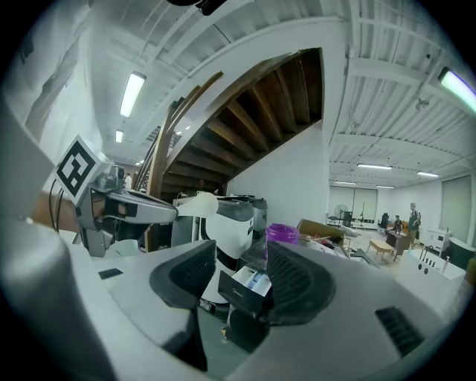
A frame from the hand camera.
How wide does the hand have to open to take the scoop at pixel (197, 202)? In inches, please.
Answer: 1.7 inches.
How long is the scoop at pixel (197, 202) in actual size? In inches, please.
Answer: 2.6 inches.
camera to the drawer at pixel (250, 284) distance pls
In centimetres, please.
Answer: 39.3 centimetres.
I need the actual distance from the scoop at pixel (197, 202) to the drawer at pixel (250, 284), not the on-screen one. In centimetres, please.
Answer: 45.7 centimetres.
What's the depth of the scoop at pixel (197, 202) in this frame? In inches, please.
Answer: 7.7 inches.
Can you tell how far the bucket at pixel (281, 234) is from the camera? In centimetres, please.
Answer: 46.1 centimetres.
